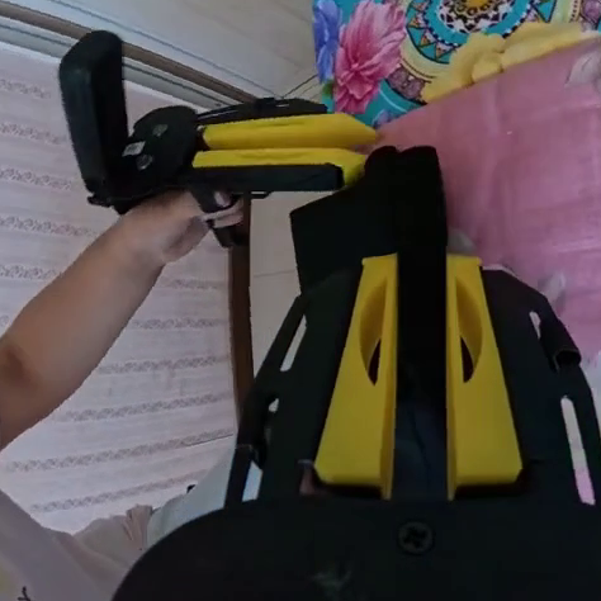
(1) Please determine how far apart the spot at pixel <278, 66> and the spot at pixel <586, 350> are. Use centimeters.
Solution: 140.3 cm
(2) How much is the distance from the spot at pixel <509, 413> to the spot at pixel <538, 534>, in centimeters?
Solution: 2.7 cm
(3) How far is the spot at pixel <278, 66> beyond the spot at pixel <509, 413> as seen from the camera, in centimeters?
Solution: 112.6 cm
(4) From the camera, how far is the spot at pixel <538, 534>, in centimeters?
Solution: 3.9 cm
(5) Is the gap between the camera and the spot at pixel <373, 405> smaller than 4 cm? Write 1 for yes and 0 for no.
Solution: 0
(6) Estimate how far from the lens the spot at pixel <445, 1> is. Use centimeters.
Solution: 21.1 cm
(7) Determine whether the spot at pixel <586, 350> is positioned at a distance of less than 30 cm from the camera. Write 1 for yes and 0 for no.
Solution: 1
